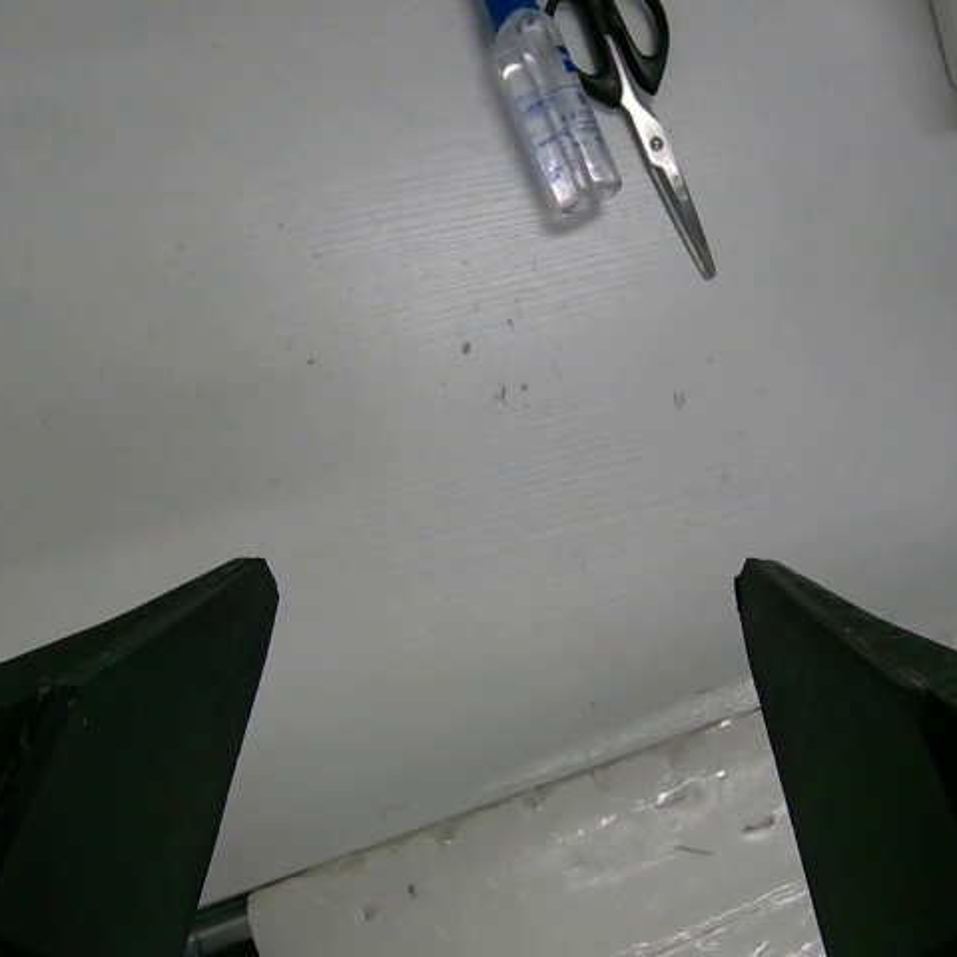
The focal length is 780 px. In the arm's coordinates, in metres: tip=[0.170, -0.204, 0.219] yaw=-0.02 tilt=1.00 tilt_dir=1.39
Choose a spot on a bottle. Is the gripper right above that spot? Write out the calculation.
Bottle: at (537, 78)
Spot straight below the gripper: (414, 566)
Gap right in the picture ≈ 0.052 m
Gap up in the picture ≈ 0.220 m
Picture right, in the arm's axes = (cos(yaw), sin(yaw)) = (cos(-0.02), sin(-0.02)) = (1.000, -0.020)
Picture up, in the arm's axes = (-sin(yaw), cos(yaw)) = (0.020, 1.000)
Move = gap right · picture right + gap up · picture up = 0.052 · (1.000, -0.020) + 0.220 · (0.020, 1.000) = (0.056, 0.219) m
New position = tip + move = (0.170, -0.204) + (0.056, 0.219) = (0.226, 0.015) m
Distance to move = √(0.056² + 0.219²) = 0.226 m
Lined up (within 0.02 m)? 0.226 ≥ 0.02, so no
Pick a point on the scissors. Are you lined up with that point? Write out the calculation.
Scissors: at (625, 70)
Spot straight below the gripper: (414, 566)
Gap right in the picture ≈ 0.102 m
Gap up in the picture ≈ 0.243 m
Picture right, in the arm's axes = (cos(yaw), sin(yaw)) = (cos(-0.02), sin(-0.02)) = (1.000, -0.020)
Picture up, in the arm's axes = (-sin(yaw), cos(yaw)) = (0.020, 1.000)
Move = gap right · picture right + gap up · picture up = 0.102 · (1.000, -0.020) + 0.243 · (0.020, 1.000) = (0.107, 0.241) m
New position = tip + move = (0.170, -0.204) + (0.107, 0.241) = (0.277, 0.037) m
Distance to move = √(0.107² + 0.241²) = 0.264 m
Lined up (within 0.02 m)? 0.264 ≥ 0.02, so no
